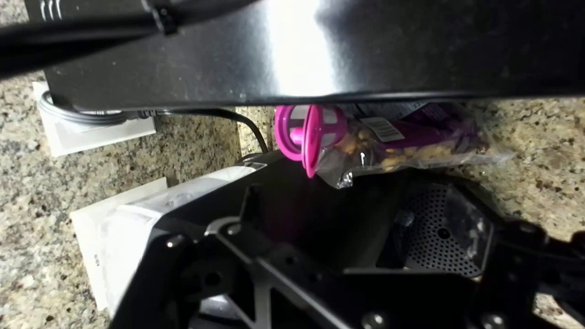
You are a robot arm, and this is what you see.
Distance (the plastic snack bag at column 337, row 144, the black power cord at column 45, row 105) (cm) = 21
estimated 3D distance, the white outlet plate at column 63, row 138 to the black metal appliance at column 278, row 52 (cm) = 29
